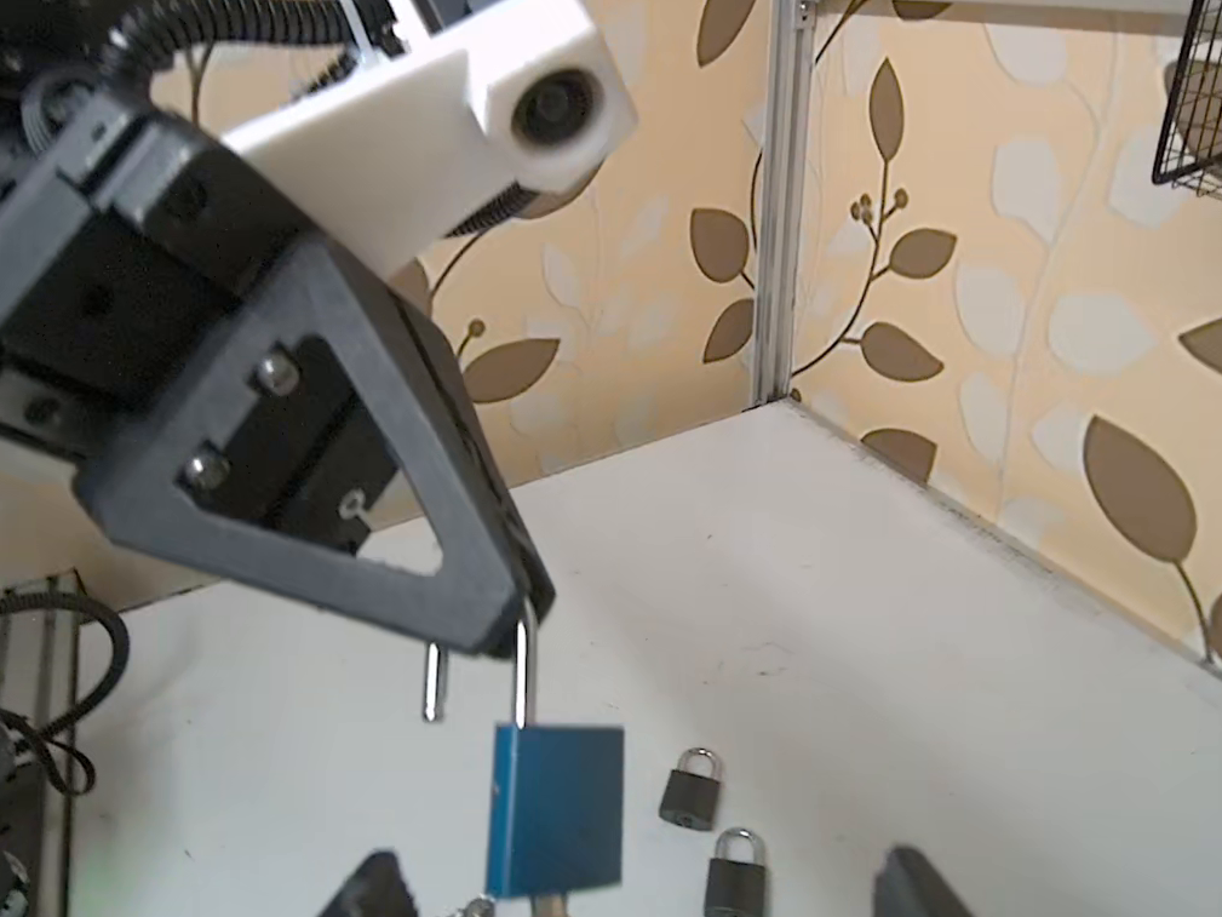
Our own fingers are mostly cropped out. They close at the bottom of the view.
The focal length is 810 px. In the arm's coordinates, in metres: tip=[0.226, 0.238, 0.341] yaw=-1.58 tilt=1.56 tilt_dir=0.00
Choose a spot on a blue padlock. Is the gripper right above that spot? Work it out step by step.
Blue padlock: at (552, 812)
Spot straight below the gripper: below the image
Gap right in the image ~ -0.013 m
Gap up in the image ~ 0.028 m
Image right, in the arm's axes = (cos(yaw), sin(yaw)) = (cos(-1.58), sin(-1.58)) = (-0.009, -1.000)
Image up, in the arm's axes = (-sin(yaw), cos(yaw)) = (1.000, -0.009)
Move = gap right * image right + gap up * image up = -0.013 * (-0.009, -1.000) + 0.028 * (1.000, -0.009) = (0.028, 0.013) m
New position = tip + move = (0.226, 0.238) + (0.028, 0.013) = (0.254, 0.251) m
Length of the move = sqrt(0.028**2 + 0.013**2) = 0.031 m
Lined up (within 0.02 m)? 0.031 >= 0.02, so no
